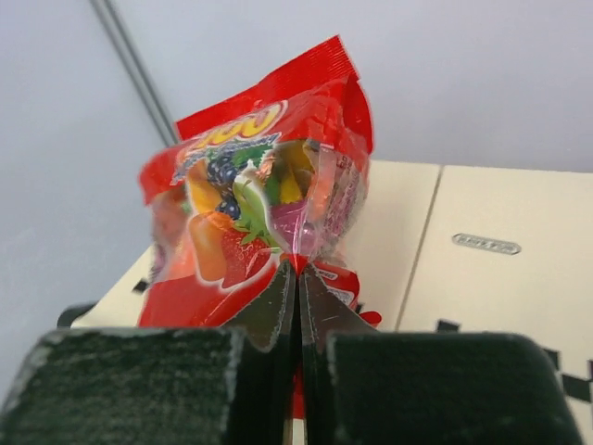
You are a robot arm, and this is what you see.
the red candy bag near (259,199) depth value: 144mm
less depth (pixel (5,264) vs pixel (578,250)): Pixel (578,250)
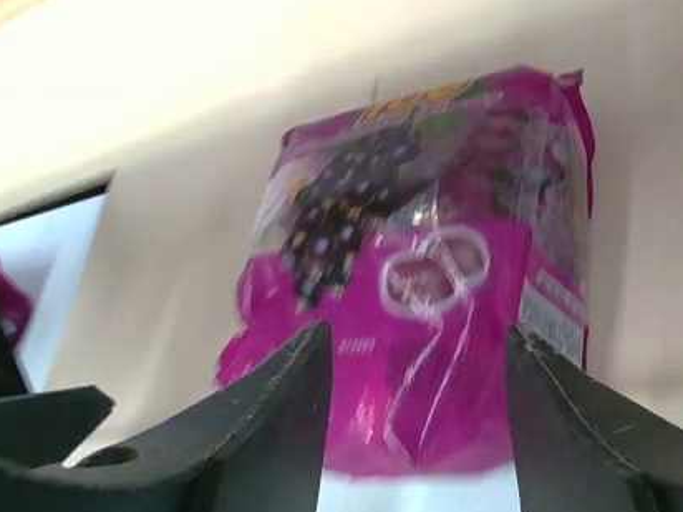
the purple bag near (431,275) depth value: 205mm
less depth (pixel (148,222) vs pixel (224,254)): Pixel (224,254)
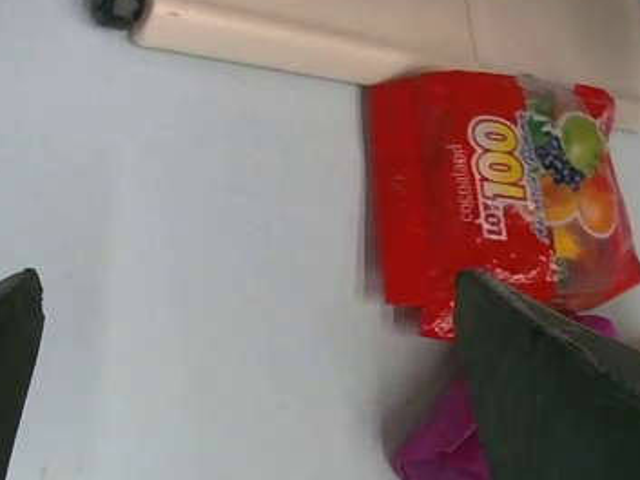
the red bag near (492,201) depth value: 394mm
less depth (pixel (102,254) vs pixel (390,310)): Pixel (102,254)
